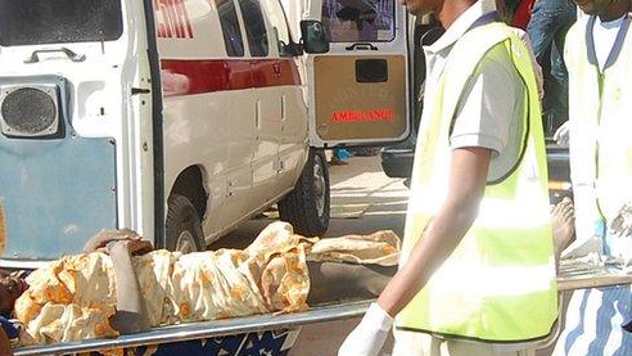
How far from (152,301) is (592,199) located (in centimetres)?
139

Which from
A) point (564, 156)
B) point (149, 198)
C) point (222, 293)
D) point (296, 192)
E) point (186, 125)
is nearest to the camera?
point (222, 293)

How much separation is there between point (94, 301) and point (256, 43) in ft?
12.5

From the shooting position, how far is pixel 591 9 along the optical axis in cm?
365

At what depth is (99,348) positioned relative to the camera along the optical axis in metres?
3.04

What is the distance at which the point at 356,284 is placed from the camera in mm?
3723

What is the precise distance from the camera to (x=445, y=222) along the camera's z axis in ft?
8.28

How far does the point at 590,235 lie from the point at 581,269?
29cm

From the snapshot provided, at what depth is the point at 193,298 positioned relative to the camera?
356 cm

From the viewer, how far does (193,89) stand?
5586mm

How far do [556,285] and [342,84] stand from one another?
582 centimetres

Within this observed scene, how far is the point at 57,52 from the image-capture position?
15.2 ft

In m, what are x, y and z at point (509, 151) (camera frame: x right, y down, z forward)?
(0.42, -0.06, 2.64)

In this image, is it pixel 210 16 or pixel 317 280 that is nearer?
pixel 317 280

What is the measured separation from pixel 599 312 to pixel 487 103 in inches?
51.8

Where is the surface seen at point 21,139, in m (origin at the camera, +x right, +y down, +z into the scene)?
(-1.15, -0.15, 4.63)

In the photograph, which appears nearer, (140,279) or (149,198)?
(140,279)

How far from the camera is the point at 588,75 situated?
12.2ft

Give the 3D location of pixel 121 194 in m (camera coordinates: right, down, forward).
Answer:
(-0.74, 0.06, 4.52)

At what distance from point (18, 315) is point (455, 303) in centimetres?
139

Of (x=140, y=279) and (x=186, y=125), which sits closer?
(x=140, y=279)

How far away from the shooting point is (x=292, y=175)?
26.6 ft

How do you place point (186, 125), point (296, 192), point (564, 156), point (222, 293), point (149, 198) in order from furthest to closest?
point (296, 192) → point (564, 156) → point (186, 125) → point (149, 198) → point (222, 293)
